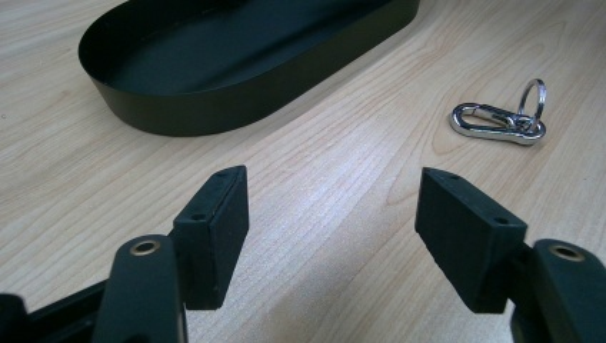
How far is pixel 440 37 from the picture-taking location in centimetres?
24.8

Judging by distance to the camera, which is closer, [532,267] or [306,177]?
[532,267]

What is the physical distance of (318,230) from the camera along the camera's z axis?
0.473 ft

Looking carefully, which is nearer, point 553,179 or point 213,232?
point 213,232

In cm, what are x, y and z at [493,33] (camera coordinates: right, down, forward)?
(15.4, -11.2, 24.9)

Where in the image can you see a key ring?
(500, 119)

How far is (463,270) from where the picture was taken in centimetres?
7.6

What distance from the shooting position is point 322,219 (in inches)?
5.83

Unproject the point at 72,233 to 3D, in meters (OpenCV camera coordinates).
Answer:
(-0.111, 0.030, 0.148)

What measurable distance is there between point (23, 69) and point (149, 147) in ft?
0.510

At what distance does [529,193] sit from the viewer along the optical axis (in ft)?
0.500

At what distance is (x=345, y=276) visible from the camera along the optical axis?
0.131m

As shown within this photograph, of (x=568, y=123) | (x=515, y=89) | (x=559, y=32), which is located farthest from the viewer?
(x=559, y=32)

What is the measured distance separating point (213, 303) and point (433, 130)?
156mm

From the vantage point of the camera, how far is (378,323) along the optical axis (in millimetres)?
119

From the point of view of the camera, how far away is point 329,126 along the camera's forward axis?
188mm

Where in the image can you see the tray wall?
(215, 119)

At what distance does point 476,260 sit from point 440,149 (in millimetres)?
113

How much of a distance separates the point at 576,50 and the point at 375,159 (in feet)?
0.633
